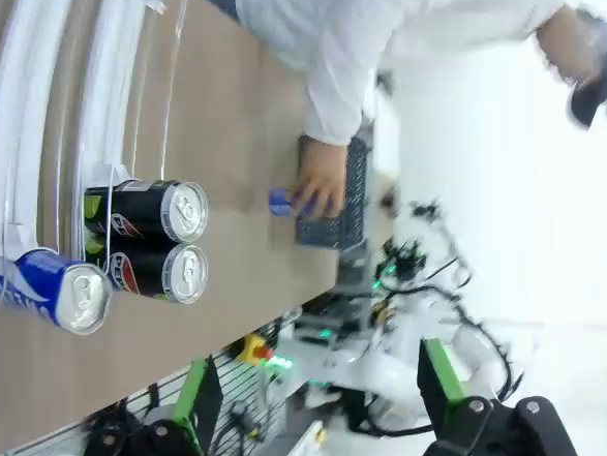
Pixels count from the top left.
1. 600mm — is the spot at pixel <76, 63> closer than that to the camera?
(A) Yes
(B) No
A
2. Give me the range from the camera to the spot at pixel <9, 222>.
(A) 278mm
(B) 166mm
A
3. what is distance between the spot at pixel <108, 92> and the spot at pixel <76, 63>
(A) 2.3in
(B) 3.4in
A
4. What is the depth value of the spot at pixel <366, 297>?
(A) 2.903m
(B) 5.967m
A
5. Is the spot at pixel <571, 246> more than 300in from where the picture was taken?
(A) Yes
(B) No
B
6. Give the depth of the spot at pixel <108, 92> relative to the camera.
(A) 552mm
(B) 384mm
B
